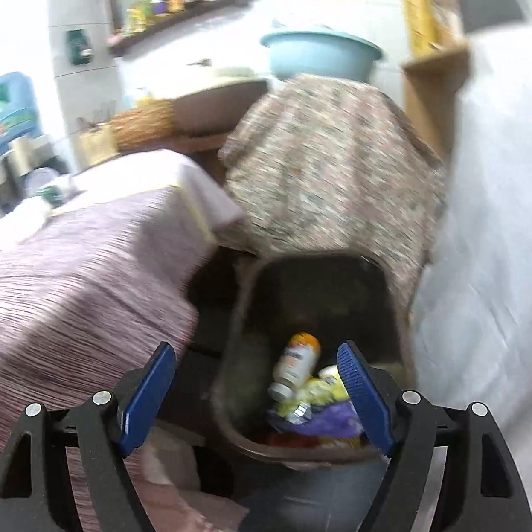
Operator: The orange label width?
a) 11cm
b) 7cm
c) 19cm
d) 33cm
Robot: b
Operator: checking depth order, the orange label or the dark brown trash bin nearer the camera?
a) the orange label
b) the dark brown trash bin
Robot: b
